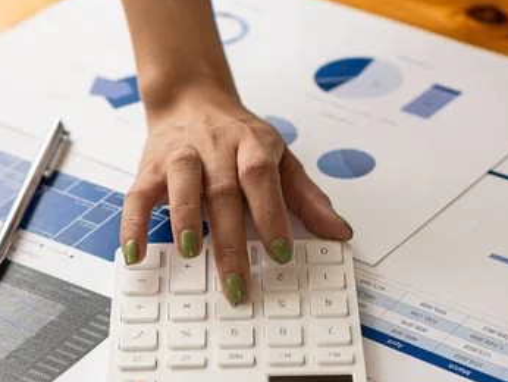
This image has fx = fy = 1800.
What's the end-to-end length of the calculator keypad in centimeters? Answer: 11.5 centimetres
What's the straight distance from the calculator keypad at <234, 332> over to the pen at <25, 196> in centimeters? Answer: 18.5 centimetres
Quick one: depth of the pen in centimeters? Answer: 100.1 centimetres
